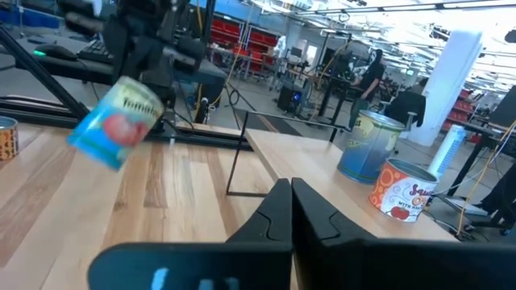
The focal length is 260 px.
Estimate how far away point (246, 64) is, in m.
4.51
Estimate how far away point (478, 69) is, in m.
4.07
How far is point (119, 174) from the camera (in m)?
0.52
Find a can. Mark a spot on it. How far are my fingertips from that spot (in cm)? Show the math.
Where the fingertips would meet: pixel (285, 191), depth ≈ 10.9 cm
Can: pixel (405, 184), depth ≈ 31.4 cm
Ahead = object depth - fingertip depth = 31.4 - 10.9 = 20.5 cm
Right of the fingertips ≈ 16.5 cm
Down from the fingertips ≈ 2.7 cm
Total distance = sqrt(ahead^2 + right^2 + down^2) = sqrt(20.5^2 + 16.5^2 + 2.7^2) = 26.5 cm
